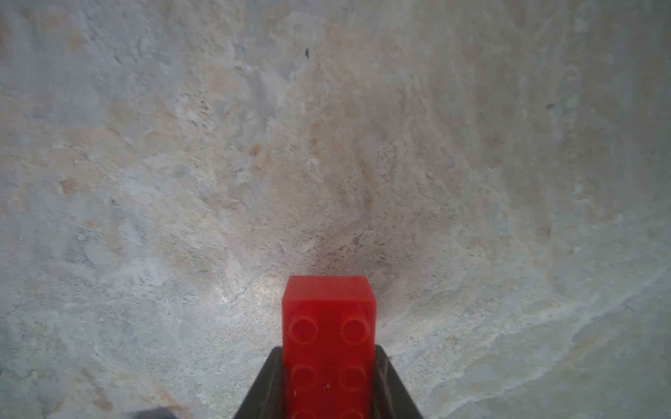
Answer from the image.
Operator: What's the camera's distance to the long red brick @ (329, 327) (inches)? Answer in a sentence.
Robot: From where the picture was taken, the long red brick @ (329, 327) is about 3.4 inches away.
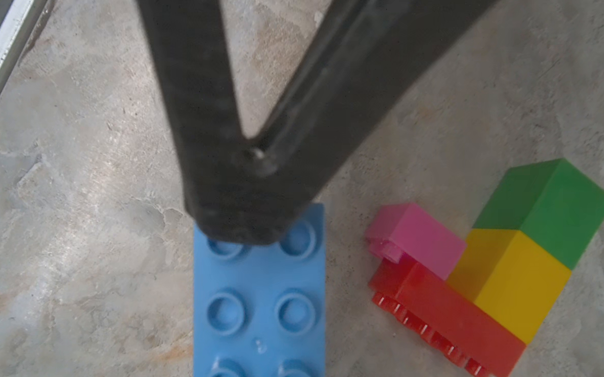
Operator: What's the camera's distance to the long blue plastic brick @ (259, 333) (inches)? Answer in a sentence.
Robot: From where the picture was taken, the long blue plastic brick @ (259, 333) is about 3.3 inches away.
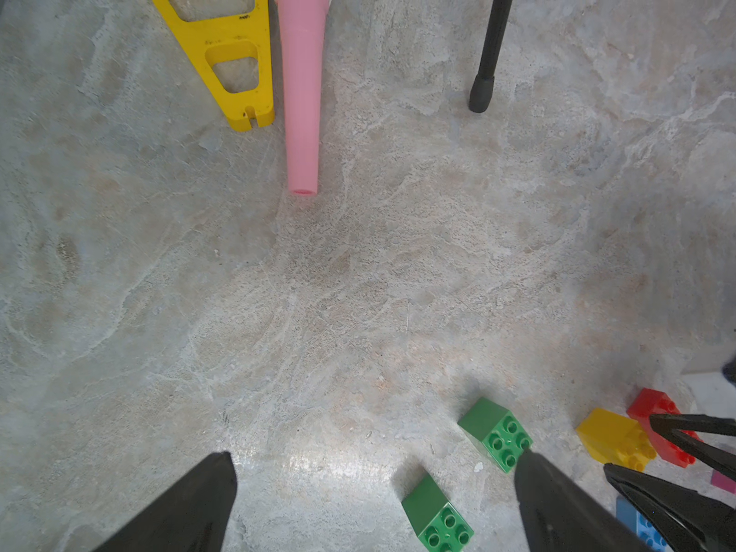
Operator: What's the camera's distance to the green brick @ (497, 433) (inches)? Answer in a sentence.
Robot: From where the picture was taken, the green brick @ (497, 433) is about 8.9 inches away.
